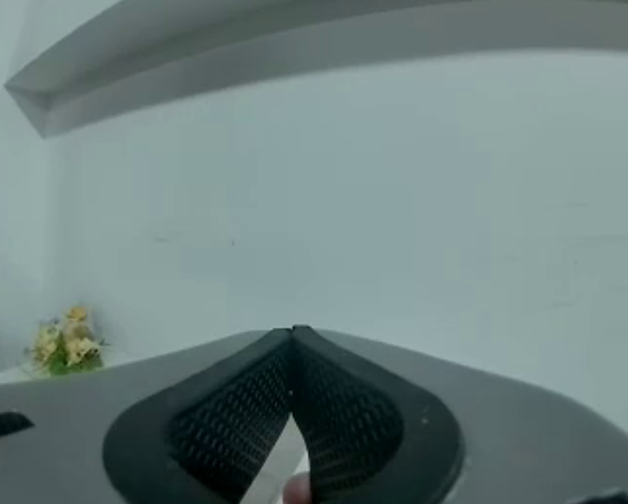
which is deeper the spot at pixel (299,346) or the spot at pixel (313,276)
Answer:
The spot at pixel (313,276)
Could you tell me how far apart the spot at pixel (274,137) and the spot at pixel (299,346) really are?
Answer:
About 409 millimetres
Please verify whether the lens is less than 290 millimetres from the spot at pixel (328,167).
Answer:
No
